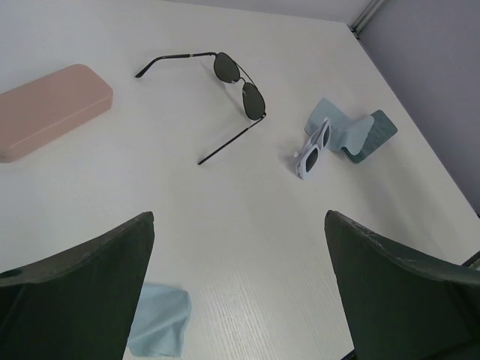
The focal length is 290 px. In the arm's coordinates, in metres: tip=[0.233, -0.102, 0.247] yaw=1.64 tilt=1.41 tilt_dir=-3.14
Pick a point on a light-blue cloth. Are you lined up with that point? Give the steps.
Light-blue cloth: at (163, 307)
Going straight down, the gripper lands at: (165, 289)
Offset right in the image ≈ 0.001 m
Offset up in the image ≈ -0.019 m
Image right, in the arm's axes = (cos(yaw), sin(yaw)) = (cos(1.64), sin(1.64)) = (-0.069, 0.998)
Image up, in the arm's axes = (-sin(yaw), cos(yaw)) = (-0.998, -0.069)
Move = offset right × image right + offset up × image up = 0.001 × (-0.069, 0.998) + (-0.019) × (-0.998, -0.069) = (0.019, 0.002) m
New position = tip + move = (0.233, -0.102) + (0.019, 0.002) = (0.252, -0.100) m
Length of the move = √(0.019² + 0.002²) = 0.019 m
Lined up (within 0.02 m)? 0.019 < 0.02, so yes
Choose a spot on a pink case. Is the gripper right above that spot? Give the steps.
Pink case: at (40, 110)
Going straight down, the gripper lands at: (165, 289)
Offset right in the image ≈ -0.175 m
Offset up in the image ≈ 0.186 m
Image right, in the arm's axes = (cos(yaw), sin(yaw)) = (cos(1.64), sin(1.64)) = (-0.069, 0.998)
Image up, in the arm's axes = (-sin(yaw), cos(yaw)) = (-0.998, -0.069)
Move = offset right × image right + offset up × image up = -0.175 × (-0.069, 0.998) + 0.186 × (-0.998, -0.069) = (-0.174, -0.187) m
New position = tip + move = (0.233, -0.102) + (-0.174, -0.187) = (0.059, -0.289) m
Length of the move = √((-0.174)² + (-0.187)²) = 0.255 m
Lined up (within 0.02 m)? 0.255 ≥ 0.02, so no
